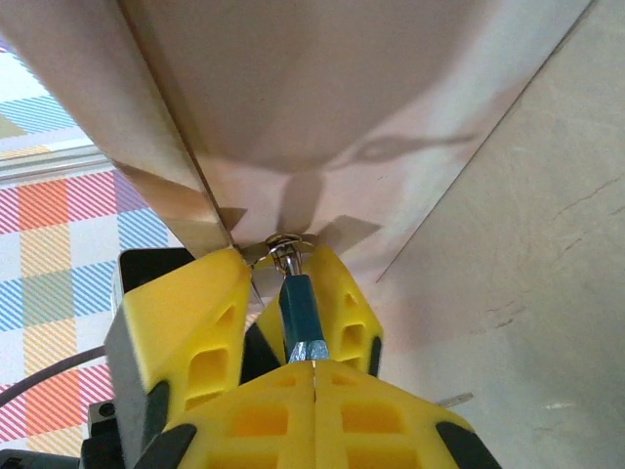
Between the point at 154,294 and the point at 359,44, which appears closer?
the point at 359,44

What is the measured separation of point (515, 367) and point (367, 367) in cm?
4.8

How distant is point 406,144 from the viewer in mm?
92

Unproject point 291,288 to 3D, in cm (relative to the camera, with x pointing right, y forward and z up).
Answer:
(-0.5, 11.2, -1.5)

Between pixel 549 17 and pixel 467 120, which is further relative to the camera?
pixel 467 120

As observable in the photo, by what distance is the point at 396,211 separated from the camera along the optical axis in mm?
131

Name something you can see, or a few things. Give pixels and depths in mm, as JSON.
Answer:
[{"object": "padlock", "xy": [285, 244], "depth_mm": 126}, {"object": "key", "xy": [296, 308], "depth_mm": 108}]

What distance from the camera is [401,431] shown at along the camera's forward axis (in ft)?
0.212

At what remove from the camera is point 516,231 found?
0.311ft

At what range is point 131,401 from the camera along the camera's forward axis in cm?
10.2

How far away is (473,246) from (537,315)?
0.029 meters

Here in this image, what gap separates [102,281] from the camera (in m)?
0.679

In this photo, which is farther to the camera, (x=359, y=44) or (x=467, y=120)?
(x=467, y=120)

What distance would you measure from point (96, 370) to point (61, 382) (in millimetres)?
58

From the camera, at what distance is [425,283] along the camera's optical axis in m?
0.162

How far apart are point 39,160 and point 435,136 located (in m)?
0.817

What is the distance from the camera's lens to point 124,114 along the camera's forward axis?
0.206 feet

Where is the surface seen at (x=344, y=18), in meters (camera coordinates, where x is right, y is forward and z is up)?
(0.005, 0.057, 0.032)
